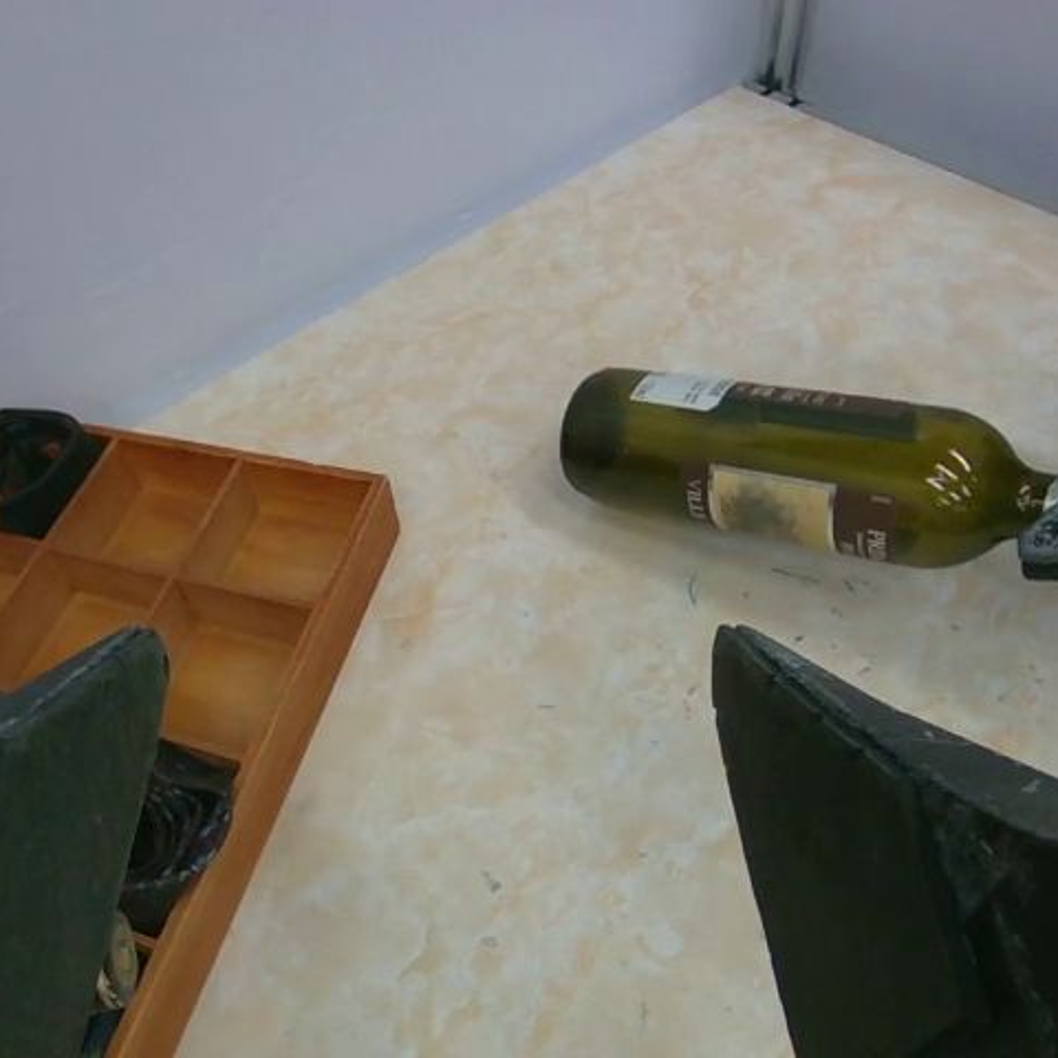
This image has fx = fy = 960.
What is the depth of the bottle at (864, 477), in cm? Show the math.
Real size ~ 22.1 cm
Opposite edges: (563, 433), (1047, 504)
Apparent size = sqrt((1047 - 563)**2 + (504 - 433)**2) = 489 px
Distance from the camera = focal length * real size / apparent size = 960 * 22.1 / 489 = 43.4 cm
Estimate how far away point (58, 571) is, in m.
0.532
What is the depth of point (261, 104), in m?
0.588
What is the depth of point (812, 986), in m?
0.110
